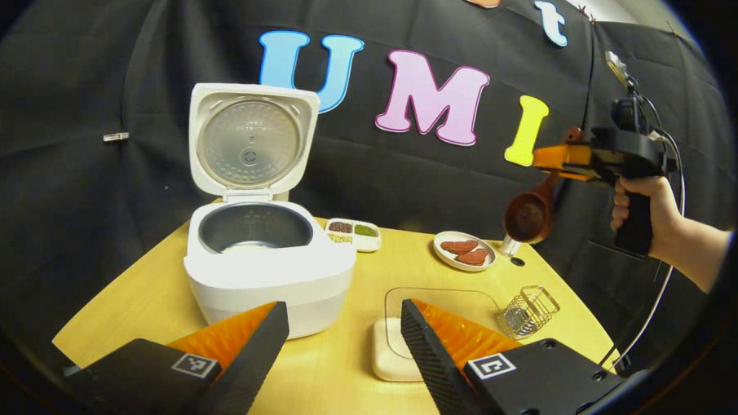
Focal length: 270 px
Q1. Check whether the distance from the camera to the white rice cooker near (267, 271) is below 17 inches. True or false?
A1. True

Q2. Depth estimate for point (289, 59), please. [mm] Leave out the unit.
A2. 662

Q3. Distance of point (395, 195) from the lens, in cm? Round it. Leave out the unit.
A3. 88

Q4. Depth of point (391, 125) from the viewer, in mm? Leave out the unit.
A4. 790

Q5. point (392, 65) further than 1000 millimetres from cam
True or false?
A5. False

